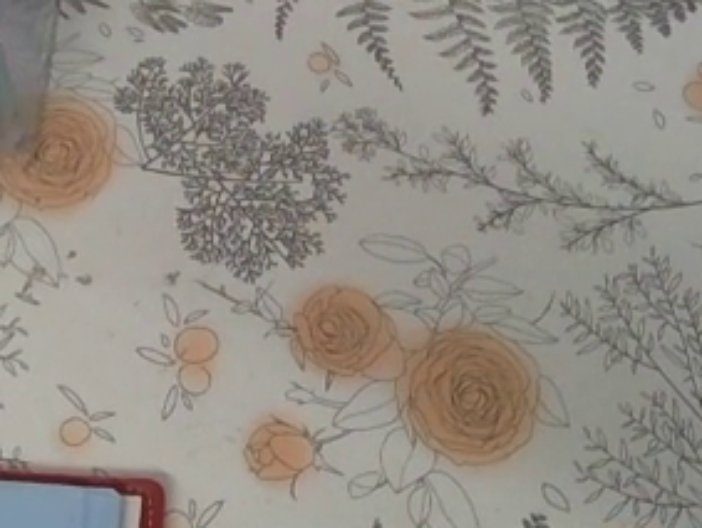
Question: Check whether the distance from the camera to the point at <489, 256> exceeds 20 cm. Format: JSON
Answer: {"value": true}

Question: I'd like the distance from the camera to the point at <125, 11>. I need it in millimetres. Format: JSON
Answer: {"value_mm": 319}

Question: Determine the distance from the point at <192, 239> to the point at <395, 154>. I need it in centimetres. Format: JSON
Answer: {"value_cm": 7.0}

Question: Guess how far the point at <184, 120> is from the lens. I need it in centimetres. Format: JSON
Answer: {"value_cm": 30.8}

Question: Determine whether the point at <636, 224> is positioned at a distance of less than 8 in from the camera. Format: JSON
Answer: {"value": false}

